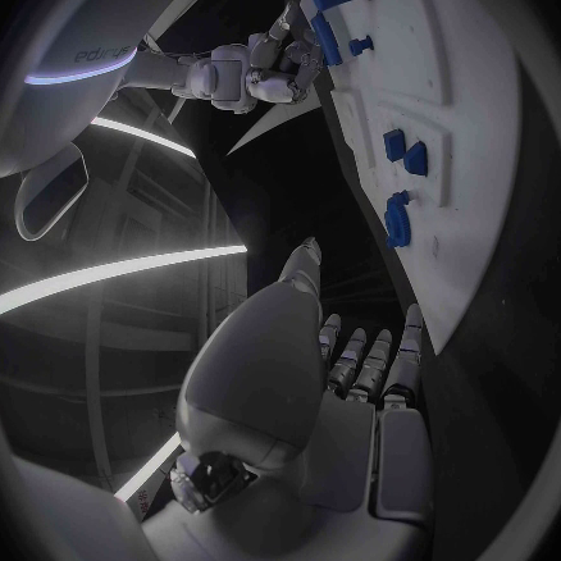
Figure out whether the point at [165, 384] or the point at [349, 210] is nearer the camera.
=> the point at [349, 210]
What is the distance between the point at [165, 384] and the point at [319, 130], measured point to point?
=> 287 cm
am i right that the point at [374, 154] is further from camera than the point at [177, 336]
Write 1 for yes and 0 for no.
=> 0
From this vantage point, how far off is the point at [150, 185]?
=> 216 cm
Of the point at [383, 204] and the point at [319, 130], which is a longer way from the camera?
=> the point at [319, 130]
Give an estimate of the distance between the point at [177, 336] and the point at [349, 210].
=> 214 cm
